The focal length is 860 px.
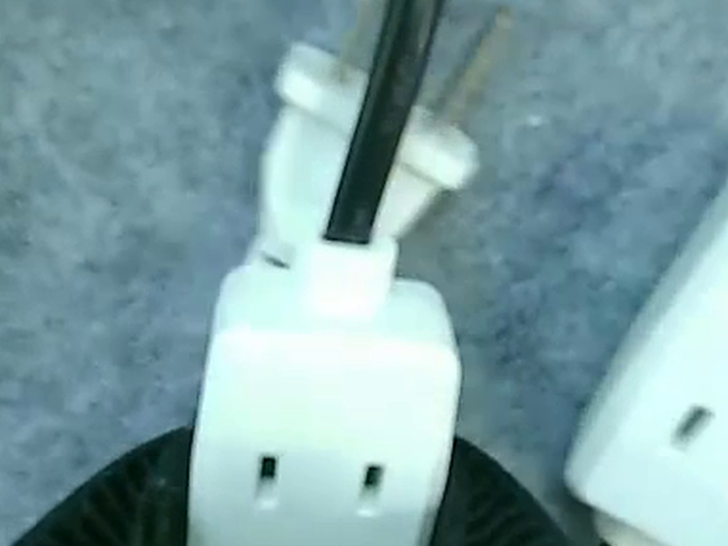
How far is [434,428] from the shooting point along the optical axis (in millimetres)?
98

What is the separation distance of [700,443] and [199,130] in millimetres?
72

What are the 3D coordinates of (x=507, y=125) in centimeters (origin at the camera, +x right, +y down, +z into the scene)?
(1.8, -1.9, 11.1)

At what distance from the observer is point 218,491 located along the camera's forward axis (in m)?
0.100

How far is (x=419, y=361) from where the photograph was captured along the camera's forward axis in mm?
94

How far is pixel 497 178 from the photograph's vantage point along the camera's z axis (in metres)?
0.113

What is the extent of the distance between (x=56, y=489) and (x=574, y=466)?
0.249 ft

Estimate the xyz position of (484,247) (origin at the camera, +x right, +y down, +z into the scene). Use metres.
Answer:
(0.016, -0.003, 0.116)

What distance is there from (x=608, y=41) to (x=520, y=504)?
5.7 cm

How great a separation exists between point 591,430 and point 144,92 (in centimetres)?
7.0

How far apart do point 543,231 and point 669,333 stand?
2.2 cm

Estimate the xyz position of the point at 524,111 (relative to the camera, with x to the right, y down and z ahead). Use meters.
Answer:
(0.020, -0.020, 0.111)

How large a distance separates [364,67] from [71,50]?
1.42 inches

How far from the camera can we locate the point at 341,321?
96mm

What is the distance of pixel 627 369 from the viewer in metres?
0.105

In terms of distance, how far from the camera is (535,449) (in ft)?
0.420

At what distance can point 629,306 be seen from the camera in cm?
12.1

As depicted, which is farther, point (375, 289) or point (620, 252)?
point (620, 252)

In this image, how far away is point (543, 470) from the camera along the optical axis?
0.423 ft

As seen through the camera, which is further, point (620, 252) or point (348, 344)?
point (620, 252)

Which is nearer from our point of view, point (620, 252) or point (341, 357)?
point (341, 357)
